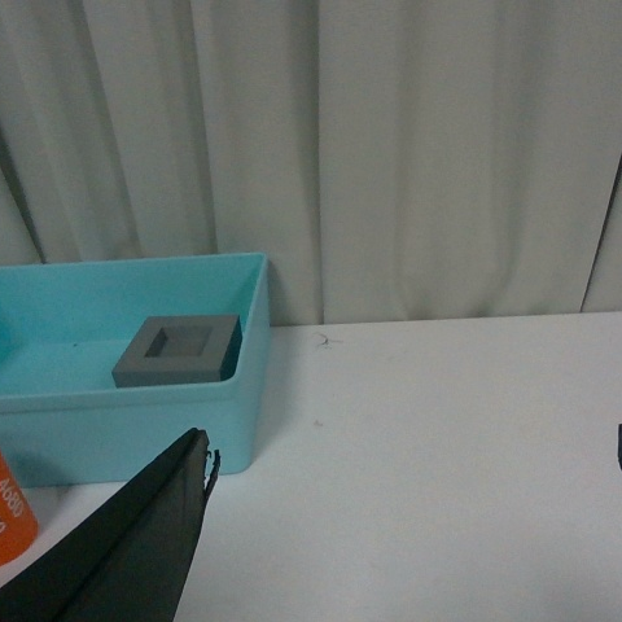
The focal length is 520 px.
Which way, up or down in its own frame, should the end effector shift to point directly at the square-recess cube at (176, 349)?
down
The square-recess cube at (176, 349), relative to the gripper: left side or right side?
left
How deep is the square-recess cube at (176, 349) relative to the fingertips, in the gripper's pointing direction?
approx. 12 in
